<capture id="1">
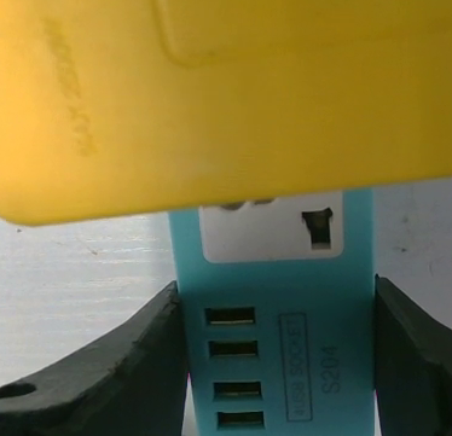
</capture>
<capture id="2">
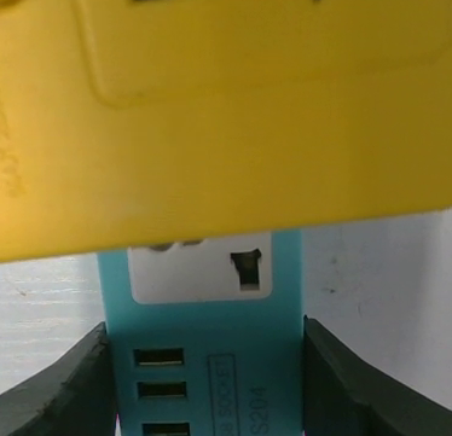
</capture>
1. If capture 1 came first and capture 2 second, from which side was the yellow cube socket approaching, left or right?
right
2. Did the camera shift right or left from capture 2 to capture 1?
left
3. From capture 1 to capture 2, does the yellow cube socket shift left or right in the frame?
left
